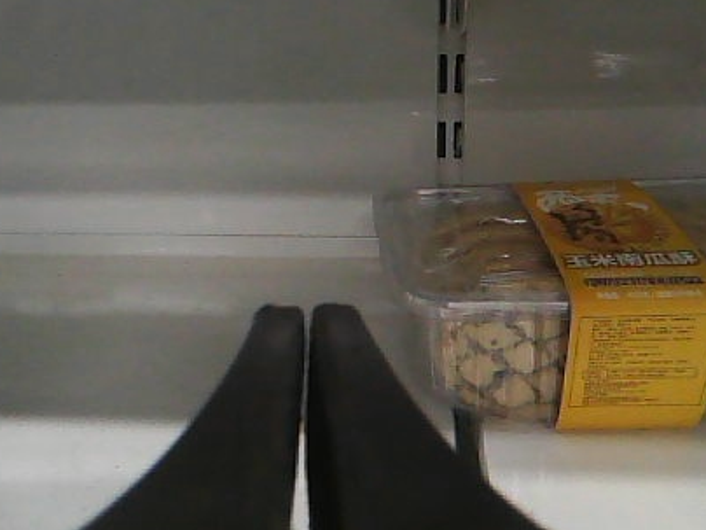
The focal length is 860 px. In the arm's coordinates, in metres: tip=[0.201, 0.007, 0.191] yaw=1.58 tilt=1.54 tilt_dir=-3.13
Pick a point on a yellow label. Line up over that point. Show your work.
Yellow label: pixel (616, 303)
Spot straight below the gripper: below the image
Error right in the image ≈ 0.140 m
Error up in the image ≈ 0.246 m
Image right, in the arm's axes = (cos(yaw), sin(yaw)) = (cos(1.58), sin(1.58)) = (-0.009, 1.000)
Image up, in the arm's axes = (-sin(yaw), cos(yaw)) = (-1.000, -0.009)
Move = error right × image right + error up × image up = 0.140 × (-0.009, 1.000) + 0.246 × (-1.000, -0.009) = (-0.247, 0.138) m
New position = tip + move = (0.201, 0.007) + (-0.247, 0.138) = (-0.046, 0.145) m
Distance to move = √((-0.247)² + 0.138²) = 0.283 m
Lined up to begin with (within 0.02 m)? 0.283 ≥ 0.02, so no
